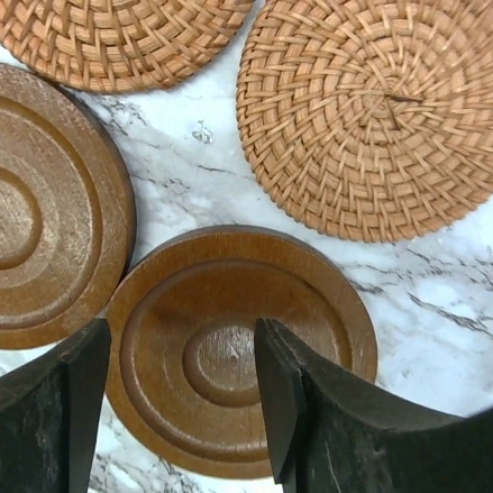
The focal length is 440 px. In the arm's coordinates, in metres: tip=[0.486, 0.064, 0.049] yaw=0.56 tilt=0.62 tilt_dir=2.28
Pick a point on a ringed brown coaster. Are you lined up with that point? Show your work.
Ringed brown coaster: pixel (183, 313)
Where the gripper would land if lowered vertically: (189, 302)
Offset right in the image: about -0.003 m
Offset up in the image: about -0.005 m
Image right, in the arm's axes = (cos(yaw), sin(yaw)) = (cos(0.56), sin(0.56)) = (0.847, 0.531)
Image up, in the arm's axes = (-sin(yaw), cos(yaw)) = (-0.531, 0.847)
Move = offset right * image right + offset up * image up = -0.003 * (0.847, 0.531) + (-0.005) * (-0.531, 0.847) = (0.000, -0.006) m
Goal = tip + move = (0.486, 0.064) + (0.000, -0.006) = (0.486, 0.058) m
Length of the move = sqrt(0.000^2 + (-0.006)^2) = 0.006 m
Lined up (within 0.02 m)? 0.006 < 0.02, so yes
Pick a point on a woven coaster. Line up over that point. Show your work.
Woven coaster: pixel (93, 45)
Where the gripper would land if lowered vertically: (189, 302)
Offset right in the image: about -0.033 m
Offset up in the image: about 0.091 m
Image right, in the arm's axes = (cos(yaw), sin(yaw)) = (cos(0.56), sin(0.56)) = (0.847, 0.531)
Image up, in the arm's axes = (-sin(yaw), cos(yaw)) = (-0.531, 0.847)
Move = offset right * image right + offset up * image up = -0.033 * (0.847, 0.531) + 0.091 * (-0.531, 0.847) = (-0.076, 0.060) m
Goal = tip + move = (0.486, 0.064) + (-0.076, 0.060) = (0.410, 0.124) m
Length of the move = sqrt((-0.076)^2 + 0.060^2) = 0.097 m
Lined up before the move (within 0.02 m)? 0.097 >= 0.02, so no
